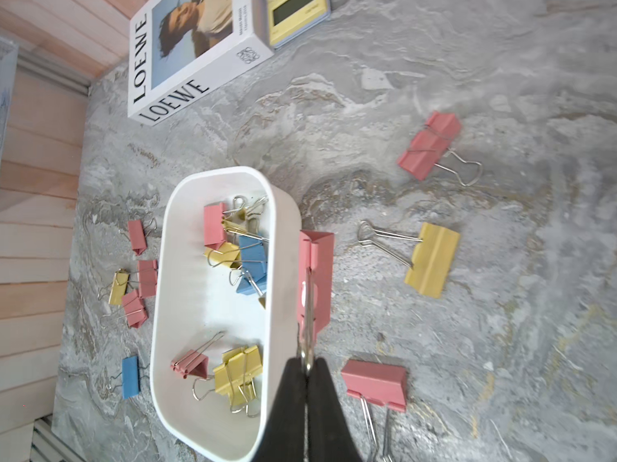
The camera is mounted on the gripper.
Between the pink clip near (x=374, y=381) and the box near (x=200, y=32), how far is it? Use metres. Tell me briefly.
The distance is about 0.434 metres.
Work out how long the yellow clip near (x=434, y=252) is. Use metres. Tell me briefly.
Somewhere around 0.050 metres.
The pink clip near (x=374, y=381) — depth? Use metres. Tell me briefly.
Approximately 0.226 metres.
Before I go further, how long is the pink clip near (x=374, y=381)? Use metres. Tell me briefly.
around 0.052 metres
